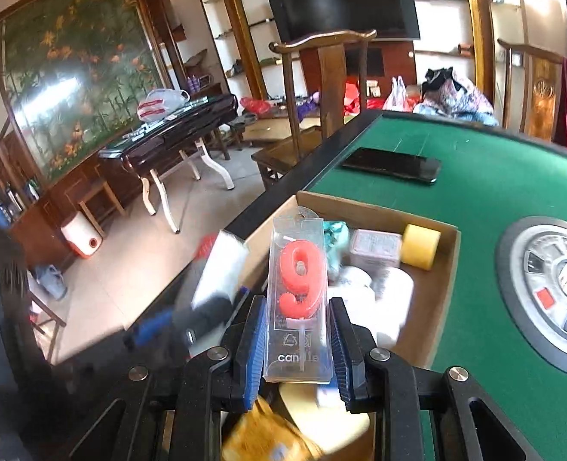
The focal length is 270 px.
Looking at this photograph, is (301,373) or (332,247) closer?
(301,373)

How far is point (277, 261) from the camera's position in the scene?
137mm

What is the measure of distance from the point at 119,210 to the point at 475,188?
2.74 metres

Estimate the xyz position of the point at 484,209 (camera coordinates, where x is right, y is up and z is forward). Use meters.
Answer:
(0.265, 0.031, 0.278)

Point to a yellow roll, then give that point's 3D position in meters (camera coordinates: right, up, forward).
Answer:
(420, 247), at (0.125, -0.014, 0.220)

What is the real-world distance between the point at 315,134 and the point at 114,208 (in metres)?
2.19

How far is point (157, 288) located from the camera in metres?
1.45

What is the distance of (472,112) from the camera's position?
1.28m

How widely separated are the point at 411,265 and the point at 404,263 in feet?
0.04

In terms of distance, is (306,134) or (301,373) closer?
(301,373)

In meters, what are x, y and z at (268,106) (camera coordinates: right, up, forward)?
(-0.167, 1.261, 2.492)

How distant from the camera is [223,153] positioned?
8.512 feet

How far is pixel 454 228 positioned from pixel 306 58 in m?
2.53

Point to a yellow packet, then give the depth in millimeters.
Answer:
(270, 455), 115 millimeters

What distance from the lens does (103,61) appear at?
1.92 m

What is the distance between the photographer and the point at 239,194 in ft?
6.54

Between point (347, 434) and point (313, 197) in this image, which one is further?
point (313, 197)

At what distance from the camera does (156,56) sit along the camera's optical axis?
7.802 ft

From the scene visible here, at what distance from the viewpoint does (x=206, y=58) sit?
8.703 ft

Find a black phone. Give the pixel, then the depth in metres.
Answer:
[392,166], 0.388 metres

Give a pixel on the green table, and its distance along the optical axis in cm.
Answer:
[515, 189], 28.9 cm
